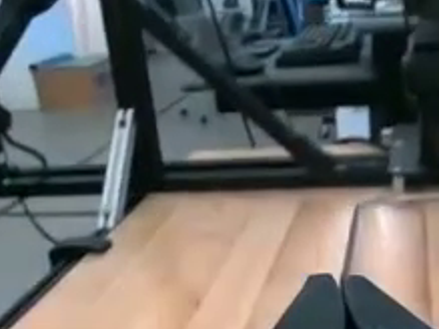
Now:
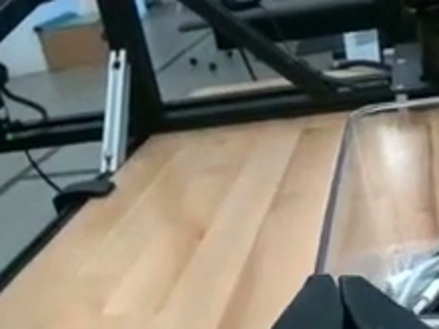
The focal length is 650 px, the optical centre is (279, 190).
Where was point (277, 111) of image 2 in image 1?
[275, 182]
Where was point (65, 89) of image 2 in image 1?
[56, 130]
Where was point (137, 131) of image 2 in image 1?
[136, 189]
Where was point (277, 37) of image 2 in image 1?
[275, 104]
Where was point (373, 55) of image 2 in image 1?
[365, 131]
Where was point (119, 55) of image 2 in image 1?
[126, 113]
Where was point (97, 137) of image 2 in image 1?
[95, 191]
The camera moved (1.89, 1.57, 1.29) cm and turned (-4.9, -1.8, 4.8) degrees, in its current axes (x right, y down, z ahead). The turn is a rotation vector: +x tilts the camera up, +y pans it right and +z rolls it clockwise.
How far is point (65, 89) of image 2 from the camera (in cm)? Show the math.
Match in image 1: (56, 130)
Lens distortion: small
Corrected for the turn = (56, 130) rotated by (4.9, 1.8, -4.8) degrees = (70, 92)
Parallax in x = 70 − 65 = 5 px, too small to triangulate
Depth ≈ 432.6 cm
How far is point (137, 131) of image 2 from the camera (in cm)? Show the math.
Match in image 1: (136, 189)
Lens distortion: small
Corrected for the turn = (136, 189) rotated by (4.9, 1.8, -4.8) degrees = (155, 145)
Parallax in x = 155 − 137 = 18 px
Pixels from centre = 155 − 279 = -124 px
Depth = (focal length × move right − pixels from centre × move ahead) / parallax = (650 × 1.89 − (-124) × 1.29) / 18 = (1228.5 − (-159.96)) / 18 = 1388.46 / 18 = 77.1 cm
